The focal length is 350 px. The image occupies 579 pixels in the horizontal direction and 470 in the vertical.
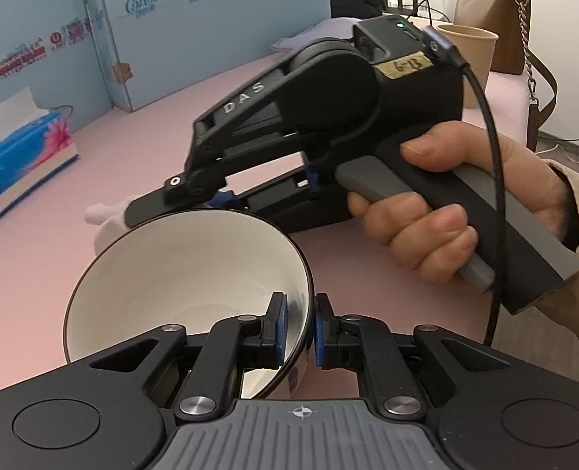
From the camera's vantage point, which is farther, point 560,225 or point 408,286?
point 408,286

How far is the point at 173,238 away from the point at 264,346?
0.09 metres

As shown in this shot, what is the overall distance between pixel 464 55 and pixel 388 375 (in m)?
0.38

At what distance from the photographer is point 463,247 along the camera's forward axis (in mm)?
127

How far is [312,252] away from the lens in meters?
0.22

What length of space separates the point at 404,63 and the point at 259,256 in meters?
0.12

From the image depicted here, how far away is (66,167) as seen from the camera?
351 millimetres

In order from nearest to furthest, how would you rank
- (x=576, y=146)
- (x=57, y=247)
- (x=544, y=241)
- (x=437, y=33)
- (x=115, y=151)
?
1. (x=544, y=241)
2. (x=437, y=33)
3. (x=57, y=247)
4. (x=115, y=151)
5. (x=576, y=146)

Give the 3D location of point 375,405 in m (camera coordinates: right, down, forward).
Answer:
(0.016, 0.033, 0.061)

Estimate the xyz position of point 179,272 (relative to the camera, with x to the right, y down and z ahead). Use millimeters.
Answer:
(-56, 19, 170)

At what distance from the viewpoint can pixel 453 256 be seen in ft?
0.42

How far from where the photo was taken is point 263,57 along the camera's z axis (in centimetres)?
56.6

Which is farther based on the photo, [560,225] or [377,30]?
[377,30]

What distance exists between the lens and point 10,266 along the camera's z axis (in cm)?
23.6

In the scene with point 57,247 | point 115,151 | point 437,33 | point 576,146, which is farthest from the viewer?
point 576,146

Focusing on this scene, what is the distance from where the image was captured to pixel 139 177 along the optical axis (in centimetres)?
30.9

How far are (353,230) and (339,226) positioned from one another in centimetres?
1.0

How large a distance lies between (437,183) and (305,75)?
7.4 cm

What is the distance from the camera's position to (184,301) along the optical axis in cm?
17.0

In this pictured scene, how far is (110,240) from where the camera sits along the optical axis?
18.2 cm

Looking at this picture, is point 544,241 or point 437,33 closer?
point 544,241

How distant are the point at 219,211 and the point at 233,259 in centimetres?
2.4

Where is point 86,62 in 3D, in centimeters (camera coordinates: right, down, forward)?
(-30.1, -24.9, 39.9)
